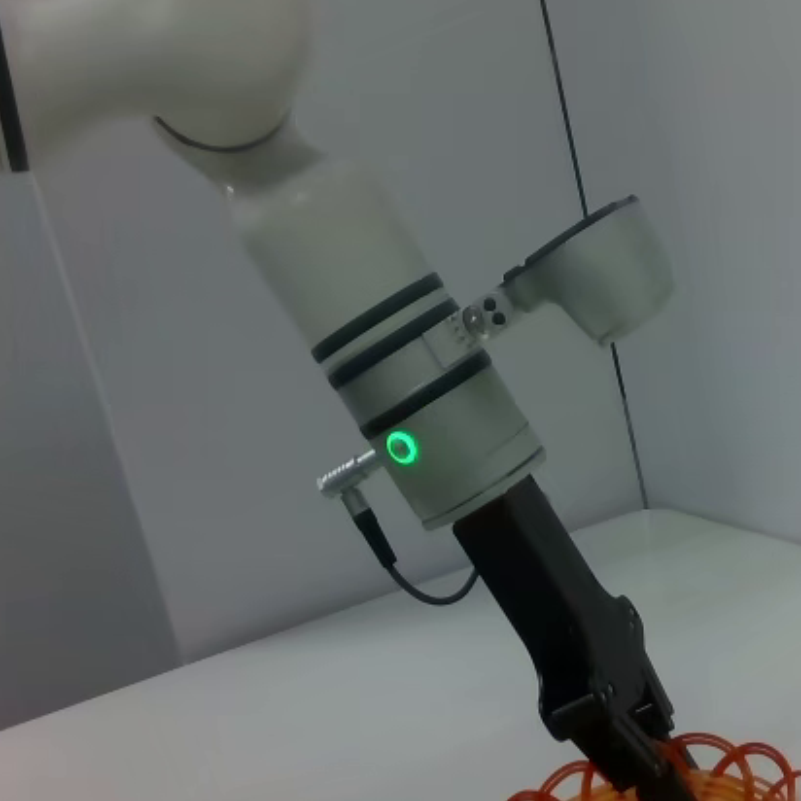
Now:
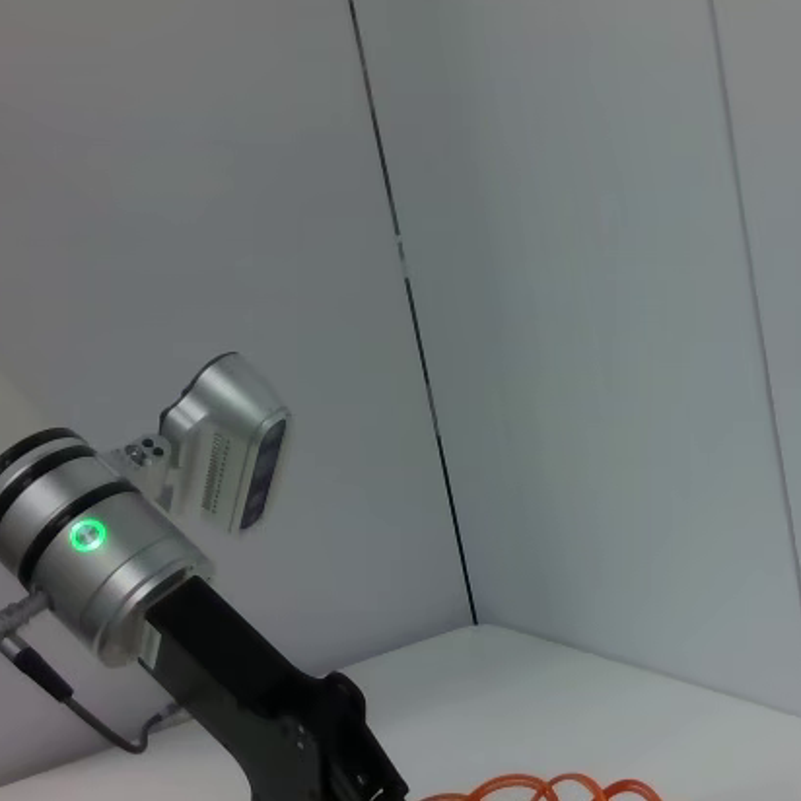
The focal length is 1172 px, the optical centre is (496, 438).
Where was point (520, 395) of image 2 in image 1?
[695, 270]
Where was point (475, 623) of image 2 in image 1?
[646, 506]
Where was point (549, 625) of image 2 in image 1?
[725, 507]
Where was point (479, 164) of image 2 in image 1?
[651, 23]
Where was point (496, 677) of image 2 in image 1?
[672, 559]
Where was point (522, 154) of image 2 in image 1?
[699, 8]
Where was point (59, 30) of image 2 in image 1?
out of view
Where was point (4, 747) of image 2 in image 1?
[202, 621]
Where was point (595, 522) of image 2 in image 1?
[777, 400]
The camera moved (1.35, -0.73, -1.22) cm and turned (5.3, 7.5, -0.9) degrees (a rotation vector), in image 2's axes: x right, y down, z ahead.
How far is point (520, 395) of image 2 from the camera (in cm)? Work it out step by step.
Same point in image 1: (695, 270)
Lens distortion: small
With the camera's turn undone = (695, 270) rotated by (-5.3, -7.5, 0.9) degrees = (540, 383)
Disparity in x = 540 − 520 = 20 px
Pixels from centre = 540 − 496 = 44 px
Depth = (focal length × move right − pixels from centre × move ahead) ÷ disparity = (1172 × 1.35 − 44 × (-1.22)) ÷ 20 = (1582.2 − (-53.68)) ÷ 20 = 1635.88 ÷ 20 = 81.8 cm
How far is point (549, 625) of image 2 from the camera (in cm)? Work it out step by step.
Same point in image 1: (725, 507)
Lens distortion: small
With the camera's turn undone = (725, 507) rotated by (-5.3, -7.5, 0.9) degrees = (568, 617)
Disparity in x = 568 − 549 = 19 px
Pixels from centre = 568 − 496 = 72 px
Depth = (focal length × move right − pixels from centre × move ahead) ÷ disparity = (1172 × 1.35 − 72 × (-1.22)) ÷ 19 = (1582.2 − (-87.84)) ÷ 19 = 1670.04 ÷ 19 = 87.9 cm
